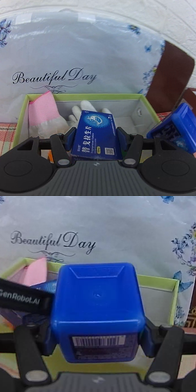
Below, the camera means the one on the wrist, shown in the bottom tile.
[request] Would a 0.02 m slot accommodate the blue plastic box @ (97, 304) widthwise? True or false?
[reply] false
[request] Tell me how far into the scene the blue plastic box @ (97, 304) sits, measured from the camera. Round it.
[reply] Around 11 cm.
